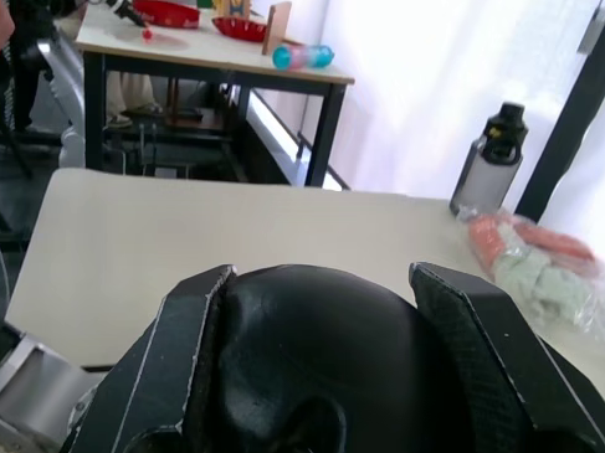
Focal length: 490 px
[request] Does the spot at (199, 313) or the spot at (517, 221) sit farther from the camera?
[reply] The spot at (517, 221)
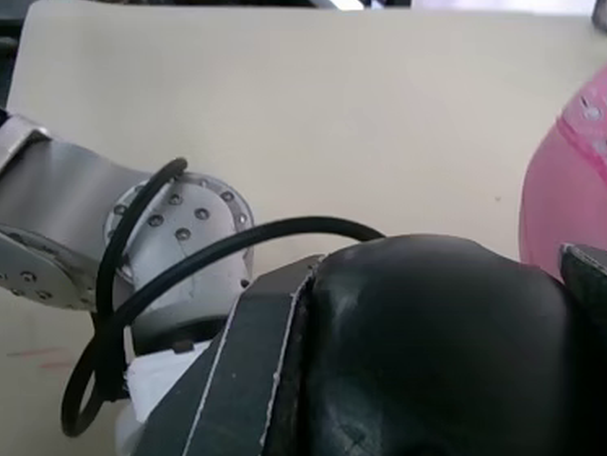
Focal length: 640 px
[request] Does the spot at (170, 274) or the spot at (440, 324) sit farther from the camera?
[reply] The spot at (170, 274)
